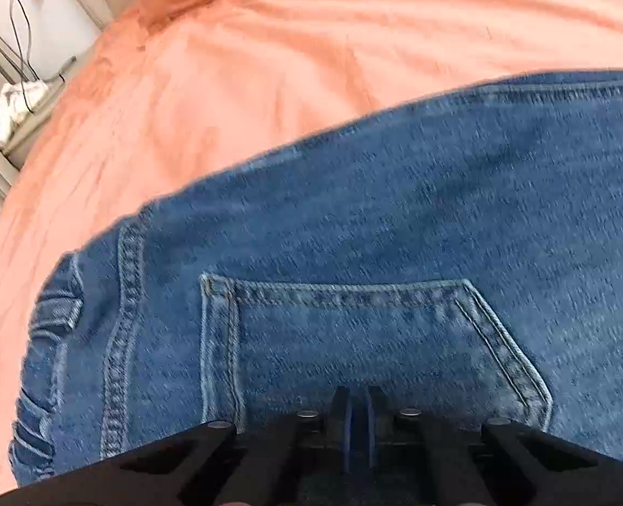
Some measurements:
Measured from the camera, the closer of the surface at 404,437 and the surface at 609,13 is the surface at 404,437.
The camera sees the surface at 528,313 at a depth of thirteen centimetres.
The surface at 215,462 appears at a camera distance of eight centimetres.
